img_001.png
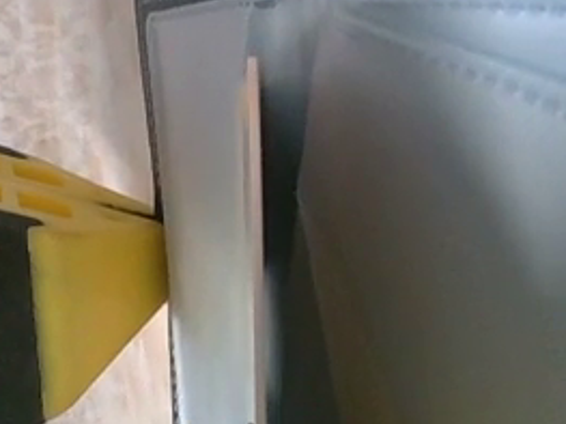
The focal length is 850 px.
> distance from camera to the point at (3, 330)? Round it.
Somewhere near 5 inches.
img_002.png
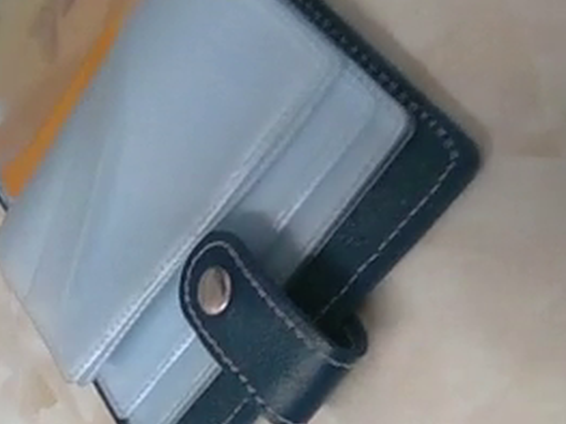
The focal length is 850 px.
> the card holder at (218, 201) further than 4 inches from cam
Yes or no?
Yes
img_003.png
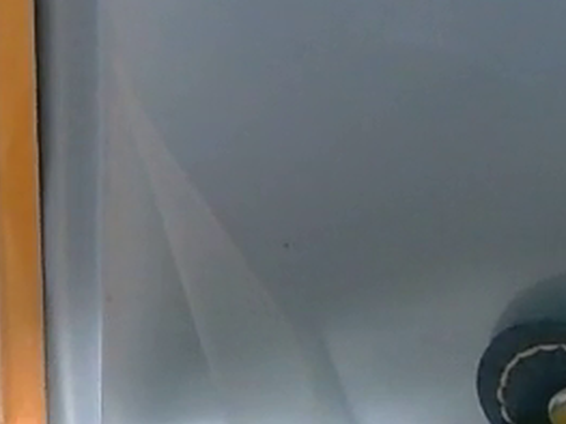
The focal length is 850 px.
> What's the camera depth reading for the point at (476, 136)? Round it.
That's 3 inches.
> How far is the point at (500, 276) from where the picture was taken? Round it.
Around 3 inches.
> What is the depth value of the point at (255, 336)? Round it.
Roughly 4 inches from the viewpoint.
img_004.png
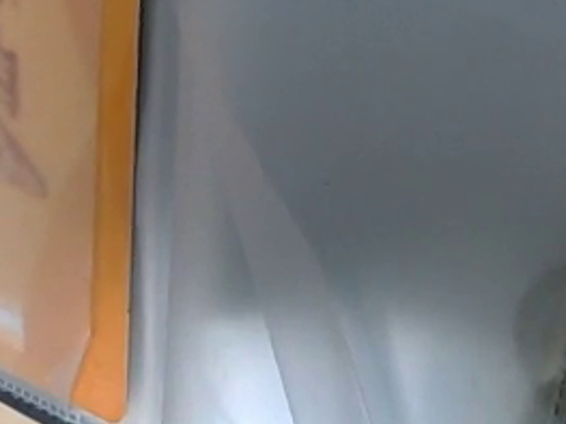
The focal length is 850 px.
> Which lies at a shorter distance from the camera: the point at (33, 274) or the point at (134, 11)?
The point at (134, 11), by the look of it.
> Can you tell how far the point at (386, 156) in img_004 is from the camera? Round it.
4 inches.
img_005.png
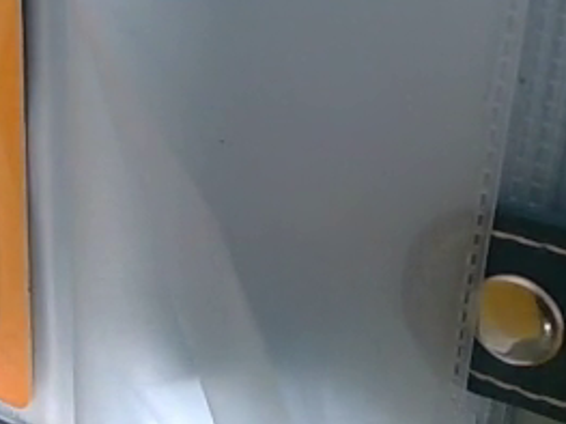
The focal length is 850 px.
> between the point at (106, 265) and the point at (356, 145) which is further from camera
The more distant is the point at (106, 265).
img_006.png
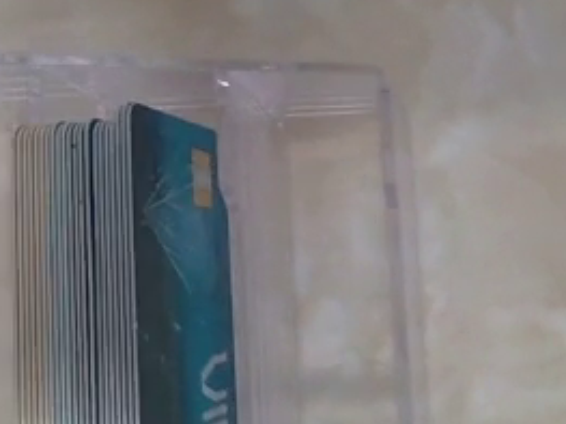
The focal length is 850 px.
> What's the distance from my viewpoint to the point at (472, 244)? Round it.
Estimated at 8 inches.
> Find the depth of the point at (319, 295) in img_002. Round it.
It's about 7 inches away.
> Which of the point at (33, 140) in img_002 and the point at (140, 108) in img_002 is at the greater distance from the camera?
I think the point at (33, 140) in img_002.
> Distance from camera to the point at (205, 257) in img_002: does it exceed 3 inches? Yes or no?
Yes
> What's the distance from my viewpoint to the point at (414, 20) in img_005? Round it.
It's about 3 inches away.
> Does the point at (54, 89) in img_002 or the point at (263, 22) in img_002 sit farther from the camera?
The point at (54, 89) in img_002 is deeper.
